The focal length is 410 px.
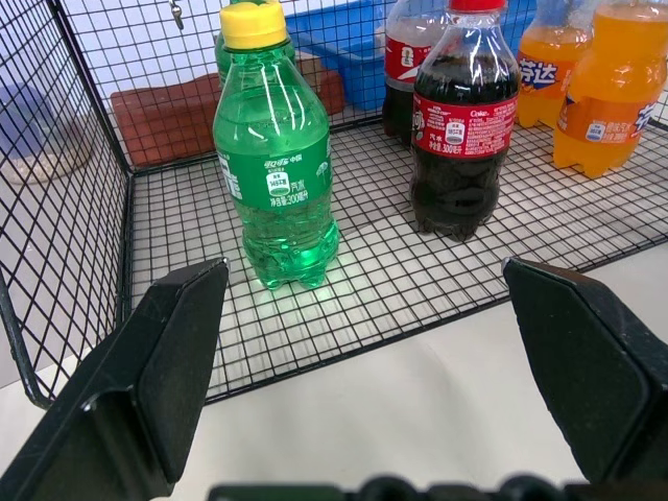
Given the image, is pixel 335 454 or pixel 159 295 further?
pixel 335 454

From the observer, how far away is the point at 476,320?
0.244 m

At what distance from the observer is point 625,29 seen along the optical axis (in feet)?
0.911

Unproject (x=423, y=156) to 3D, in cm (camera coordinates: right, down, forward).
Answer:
(5.7, -6.1, 26.4)

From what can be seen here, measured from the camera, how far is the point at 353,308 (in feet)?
0.840

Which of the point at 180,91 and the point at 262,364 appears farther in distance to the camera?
the point at 180,91

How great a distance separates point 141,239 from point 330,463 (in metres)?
0.225

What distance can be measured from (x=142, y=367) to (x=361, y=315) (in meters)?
0.197

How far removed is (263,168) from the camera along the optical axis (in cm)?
21.0

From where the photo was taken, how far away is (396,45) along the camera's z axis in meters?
0.339

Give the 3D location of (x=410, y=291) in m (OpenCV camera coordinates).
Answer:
(0.049, 0.026, 0.264)

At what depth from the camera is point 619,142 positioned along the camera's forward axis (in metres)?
0.310

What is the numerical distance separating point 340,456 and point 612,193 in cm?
29.3

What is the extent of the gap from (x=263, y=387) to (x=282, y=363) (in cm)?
1.7

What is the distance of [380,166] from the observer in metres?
0.381

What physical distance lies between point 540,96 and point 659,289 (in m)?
0.216

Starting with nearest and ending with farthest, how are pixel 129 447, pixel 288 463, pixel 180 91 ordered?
pixel 129 447, pixel 288 463, pixel 180 91

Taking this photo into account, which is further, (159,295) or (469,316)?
(469,316)

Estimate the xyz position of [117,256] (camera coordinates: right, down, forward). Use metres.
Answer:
(-0.159, 0.004, 0.302)

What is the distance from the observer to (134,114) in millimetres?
380

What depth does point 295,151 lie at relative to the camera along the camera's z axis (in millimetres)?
209

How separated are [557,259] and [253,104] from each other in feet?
0.714

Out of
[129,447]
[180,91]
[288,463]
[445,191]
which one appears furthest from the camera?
[180,91]
